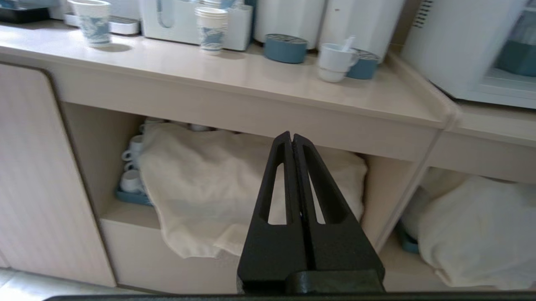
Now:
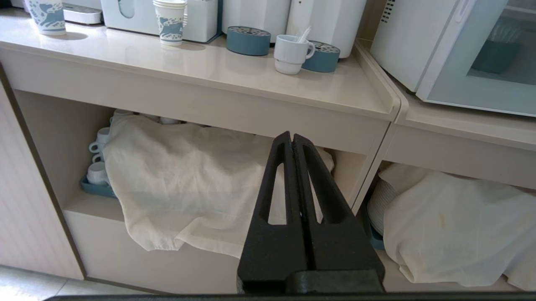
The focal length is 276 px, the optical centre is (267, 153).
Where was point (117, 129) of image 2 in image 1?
[151, 137]
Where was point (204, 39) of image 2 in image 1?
[242, 47]
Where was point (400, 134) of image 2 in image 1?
[450, 141]
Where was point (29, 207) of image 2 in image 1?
[68, 216]
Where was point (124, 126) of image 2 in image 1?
[158, 133]
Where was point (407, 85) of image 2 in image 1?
[449, 91]
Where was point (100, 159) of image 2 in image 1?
[133, 167]
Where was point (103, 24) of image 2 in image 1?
[141, 34]
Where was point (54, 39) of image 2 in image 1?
[99, 51]
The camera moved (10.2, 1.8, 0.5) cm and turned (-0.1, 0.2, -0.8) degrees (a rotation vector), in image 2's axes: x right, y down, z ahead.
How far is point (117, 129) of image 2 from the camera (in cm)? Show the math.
In image 1: (151, 137)
Lens distortion: small
Corrected for the turn = (151, 137) rotated by (0.1, -0.2, 0.8) degrees = (150, 135)
Disparity in x = 150 - 117 = 33 px
Pixels from centre = 150 - 267 = -117 px
Depth = (focal length * move right - pixels from centre * move ahead) / disparity = (276 * 10.2 - (-117) * 0.5) / 33 = (2815.2 - (-58.5)) / 33 = 2873.7 / 33 = 87.1 cm
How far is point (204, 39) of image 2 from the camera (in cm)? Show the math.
In image 1: (242, 47)
Lens distortion: small
Corrected for the turn = (242, 47) rotated by (0.1, -0.2, 0.8) degrees = (242, 46)
Disparity in x = 242 - 204 = 38 px
Pixels from centre = 242 - 267 = -25 px
Depth = (focal length * move right - pixels from centre * move ahead) / disparity = (276 * 10.2 - (-25) * 0.5) / 38 = (2815.2 - (-12.5)) / 38 = 2827.7 / 38 = 74.4 cm
